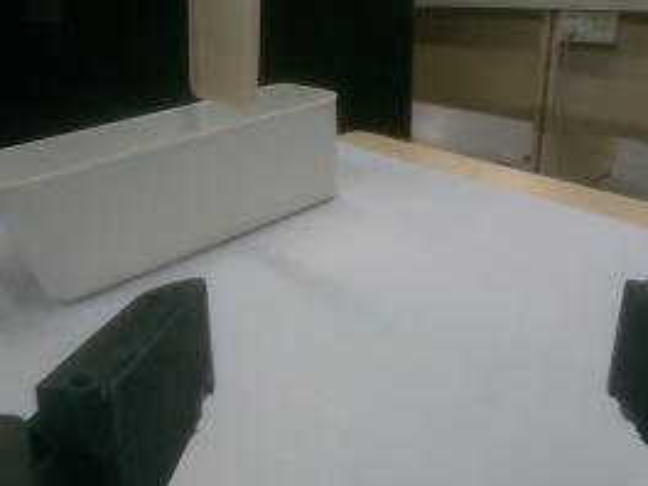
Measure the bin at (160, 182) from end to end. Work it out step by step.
Actual size ≈ 26.0 cm
Endpoints: (5, 231), (335, 153)
Size in pixels = √((335 − 5)² + (231 − 153)²) = 339 px
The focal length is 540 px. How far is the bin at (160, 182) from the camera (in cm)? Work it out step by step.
Depth = focal length × actual size / size in pixels = 540 × 26.0 / 339 = 41.4 cm
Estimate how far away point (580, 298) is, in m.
0.346
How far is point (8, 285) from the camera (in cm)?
40.6
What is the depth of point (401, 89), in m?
1.491
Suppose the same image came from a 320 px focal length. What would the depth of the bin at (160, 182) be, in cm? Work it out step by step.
Depth = focal length × actual size / size in pixels = 320 × 26.0 / 339 = 24.5 cm
